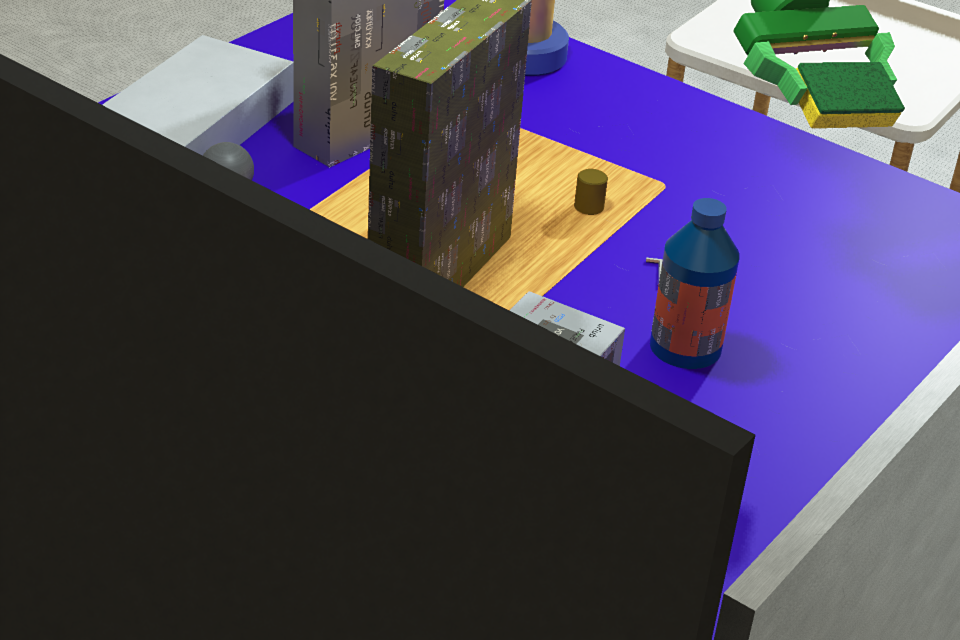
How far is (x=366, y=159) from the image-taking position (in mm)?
1797

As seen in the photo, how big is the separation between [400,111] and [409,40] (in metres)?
0.07

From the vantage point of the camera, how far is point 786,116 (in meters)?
3.32

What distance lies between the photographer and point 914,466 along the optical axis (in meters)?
1.06

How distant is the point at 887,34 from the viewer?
1.57 m

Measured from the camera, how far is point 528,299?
1524 millimetres

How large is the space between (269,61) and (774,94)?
0.91 metres

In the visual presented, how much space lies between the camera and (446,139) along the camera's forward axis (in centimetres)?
145.5

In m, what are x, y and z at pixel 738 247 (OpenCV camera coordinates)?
(0.268, -0.075, 1.703)

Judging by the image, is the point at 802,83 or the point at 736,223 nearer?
the point at 802,83

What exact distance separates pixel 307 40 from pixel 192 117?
0.491 ft

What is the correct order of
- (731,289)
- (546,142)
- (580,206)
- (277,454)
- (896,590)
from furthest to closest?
(546,142)
(580,206)
(731,289)
(896,590)
(277,454)

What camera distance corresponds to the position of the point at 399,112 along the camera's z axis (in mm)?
1419

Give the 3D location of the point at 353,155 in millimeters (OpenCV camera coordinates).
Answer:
(-138, -180, 1798)

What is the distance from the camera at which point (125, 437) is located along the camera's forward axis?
1086mm

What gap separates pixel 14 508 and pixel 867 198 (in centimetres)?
99.5

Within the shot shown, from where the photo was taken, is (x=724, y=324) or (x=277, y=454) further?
(x=724, y=324)
